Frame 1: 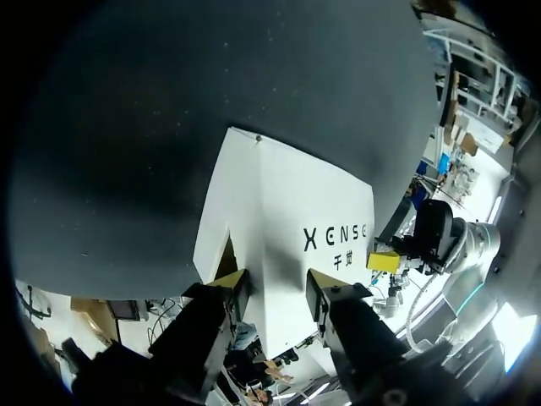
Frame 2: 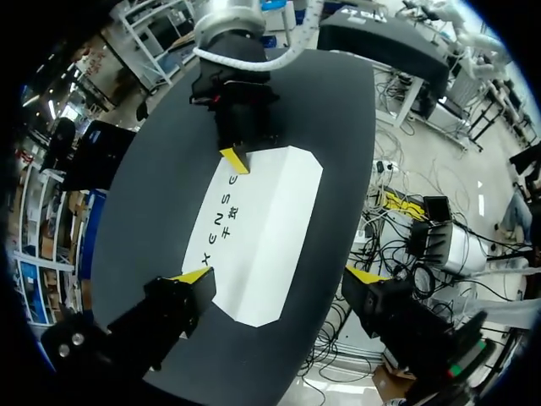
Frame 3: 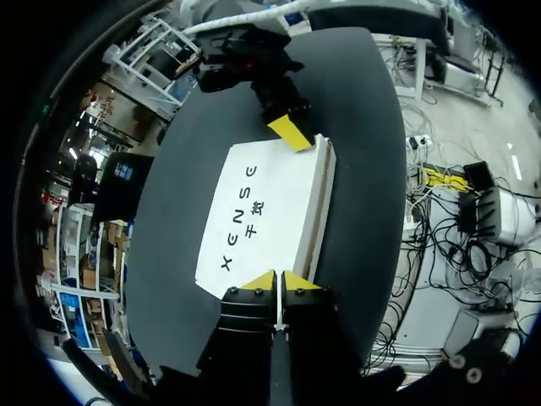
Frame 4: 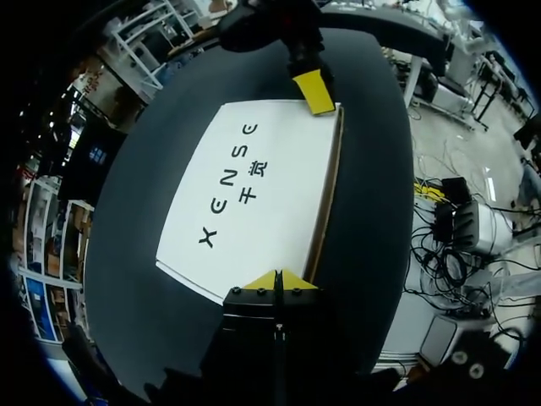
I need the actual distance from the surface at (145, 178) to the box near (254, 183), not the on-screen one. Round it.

10 inches

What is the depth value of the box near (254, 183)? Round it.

6 inches

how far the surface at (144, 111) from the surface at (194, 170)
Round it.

21 inches

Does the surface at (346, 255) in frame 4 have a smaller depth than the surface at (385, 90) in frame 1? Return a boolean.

true

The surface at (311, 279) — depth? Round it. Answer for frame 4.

6 inches

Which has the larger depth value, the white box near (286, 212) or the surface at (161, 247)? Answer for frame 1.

the surface at (161, 247)

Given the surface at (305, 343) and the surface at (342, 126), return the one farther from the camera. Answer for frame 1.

the surface at (305, 343)

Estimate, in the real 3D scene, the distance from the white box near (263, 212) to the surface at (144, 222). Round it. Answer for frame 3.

19 inches

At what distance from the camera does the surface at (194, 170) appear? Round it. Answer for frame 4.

6 inches

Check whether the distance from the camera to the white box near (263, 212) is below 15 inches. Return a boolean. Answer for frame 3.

true

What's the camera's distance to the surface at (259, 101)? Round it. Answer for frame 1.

5 inches

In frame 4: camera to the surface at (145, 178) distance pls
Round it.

10 inches

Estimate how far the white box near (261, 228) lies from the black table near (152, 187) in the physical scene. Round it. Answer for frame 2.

13 inches

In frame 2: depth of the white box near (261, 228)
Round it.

7 inches

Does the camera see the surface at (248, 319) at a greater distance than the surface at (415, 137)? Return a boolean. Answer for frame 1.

false

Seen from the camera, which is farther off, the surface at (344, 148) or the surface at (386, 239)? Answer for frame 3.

the surface at (344, 148)

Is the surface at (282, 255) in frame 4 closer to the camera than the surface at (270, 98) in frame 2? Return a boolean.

true

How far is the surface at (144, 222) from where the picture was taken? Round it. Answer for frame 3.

17 inches

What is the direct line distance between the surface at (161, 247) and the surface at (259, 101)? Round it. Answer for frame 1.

6 inches

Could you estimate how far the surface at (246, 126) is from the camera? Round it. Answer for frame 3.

12 inches

